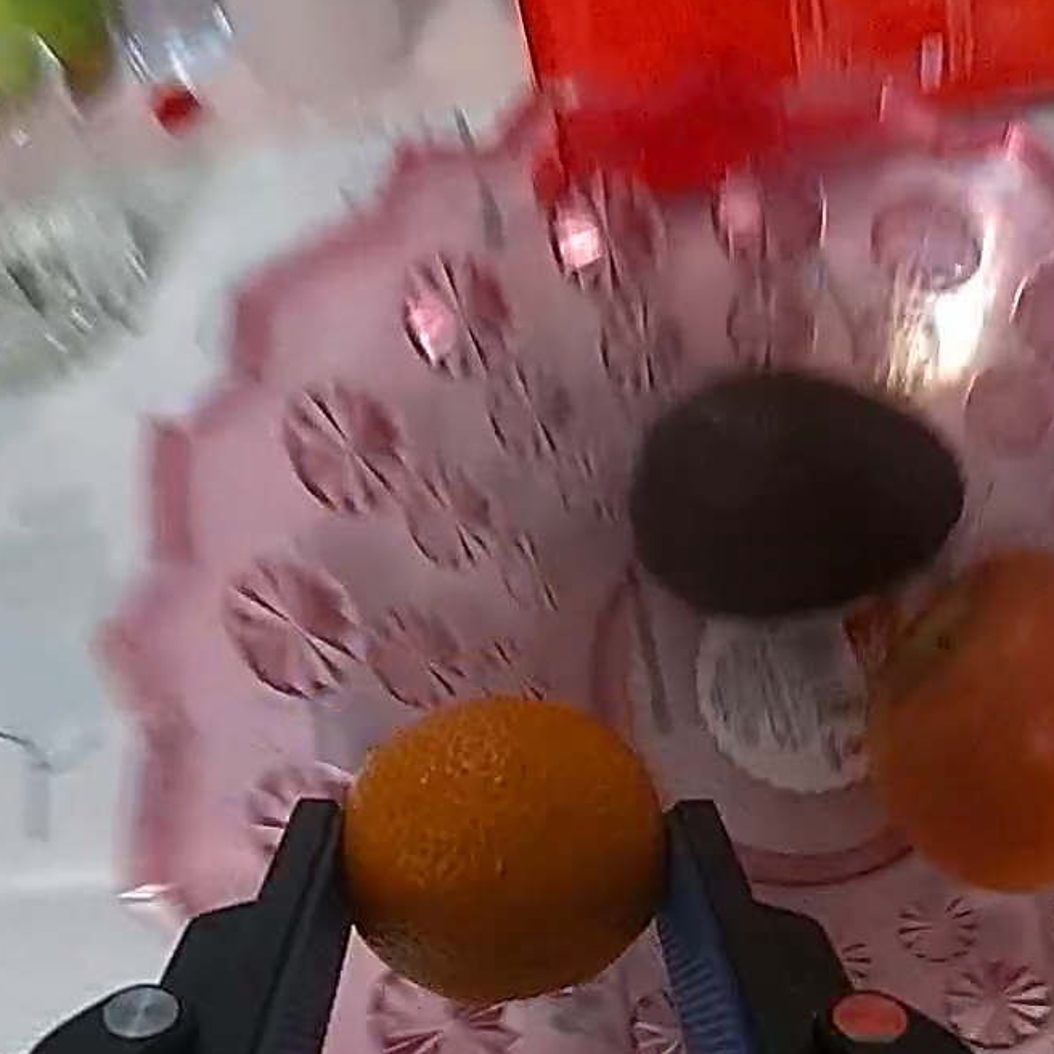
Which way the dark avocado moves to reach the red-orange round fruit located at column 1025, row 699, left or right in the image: right.
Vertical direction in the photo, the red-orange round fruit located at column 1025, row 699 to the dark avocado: up.
